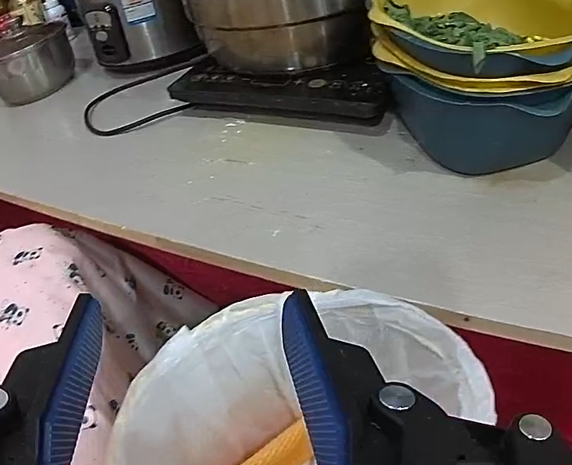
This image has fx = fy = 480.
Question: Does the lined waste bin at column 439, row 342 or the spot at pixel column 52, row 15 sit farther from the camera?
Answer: Depth comparison of the lined waste bin at column 439, row 342 and the spot at pixel column 52, row 15: the farther is the spot at pixel column 52, row 15.

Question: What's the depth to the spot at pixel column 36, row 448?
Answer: Measured from the camera, the spot at pixel column 36, row 448 is 2.6 inches away.

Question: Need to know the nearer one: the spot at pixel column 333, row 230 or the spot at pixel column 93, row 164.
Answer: Of the spot at pixel column 93, row 164 and the spot at pixel column 333, row 230, the one nearer the lens is the spot at pixel column 333, row 230.

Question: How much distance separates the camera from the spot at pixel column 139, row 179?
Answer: The spot at pixel column 139, row 179 appears at a camera distance of 20.5 inches.

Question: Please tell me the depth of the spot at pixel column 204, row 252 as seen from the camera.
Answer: The distance from the camera to the spot at pixel column 204, row 252 comes out to 16.6 inches.

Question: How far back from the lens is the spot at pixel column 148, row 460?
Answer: Along the camera's viewing axis, the spot at pixel column 148, row 460 is 12.7 inches out.

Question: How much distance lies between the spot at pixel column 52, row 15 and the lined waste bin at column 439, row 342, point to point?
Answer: The Euclidean distance from the spot at pixel column 52, row 15 to the lined waste bin at column 439, row 342 measures 45.3 inches.

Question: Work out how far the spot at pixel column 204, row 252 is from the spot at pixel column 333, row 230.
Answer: A straight line from the spot at pixel column 204, row 252 to the spot at pixel column 333, row 230 would be 4.5 inches long.

